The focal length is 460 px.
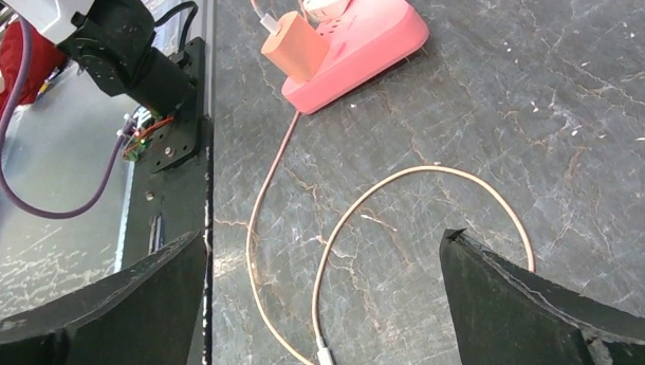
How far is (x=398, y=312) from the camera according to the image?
291 mm

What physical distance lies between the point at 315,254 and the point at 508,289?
10.22 inches

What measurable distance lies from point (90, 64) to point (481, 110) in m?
0.374

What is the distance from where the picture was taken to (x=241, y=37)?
56.0 centimetres

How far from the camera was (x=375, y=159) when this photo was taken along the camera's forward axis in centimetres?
36.0

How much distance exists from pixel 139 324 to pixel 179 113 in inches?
18.37

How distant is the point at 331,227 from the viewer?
13.83 inches

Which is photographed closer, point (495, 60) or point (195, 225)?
point (495, 60)

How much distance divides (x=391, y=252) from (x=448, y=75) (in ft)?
0.488

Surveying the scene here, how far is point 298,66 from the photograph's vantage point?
15.02 inches

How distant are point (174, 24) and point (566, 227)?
0.596 metres

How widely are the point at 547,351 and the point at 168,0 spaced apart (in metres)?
0.771

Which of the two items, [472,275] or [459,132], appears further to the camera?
[459,132]

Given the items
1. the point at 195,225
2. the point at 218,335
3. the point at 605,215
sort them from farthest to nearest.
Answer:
the point at 195,225 → the point at 218,335 → the point at 605,215

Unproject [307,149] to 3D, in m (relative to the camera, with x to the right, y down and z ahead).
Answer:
(-0.013, -0.029, 0.406)

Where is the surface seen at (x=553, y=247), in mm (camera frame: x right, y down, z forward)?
(133, 37, 259)

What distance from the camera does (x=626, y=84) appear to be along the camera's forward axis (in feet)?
0.920

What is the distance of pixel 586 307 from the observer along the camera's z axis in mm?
84

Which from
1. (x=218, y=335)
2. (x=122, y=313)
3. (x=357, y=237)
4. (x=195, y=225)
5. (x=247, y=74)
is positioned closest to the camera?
(x=122, y=313)

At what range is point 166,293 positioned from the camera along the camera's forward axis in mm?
111

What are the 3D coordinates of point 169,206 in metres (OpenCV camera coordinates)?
(-0.157, 0.025, 0.470)

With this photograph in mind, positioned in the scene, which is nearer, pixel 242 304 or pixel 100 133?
pixel 242 304

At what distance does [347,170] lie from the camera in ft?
1.213
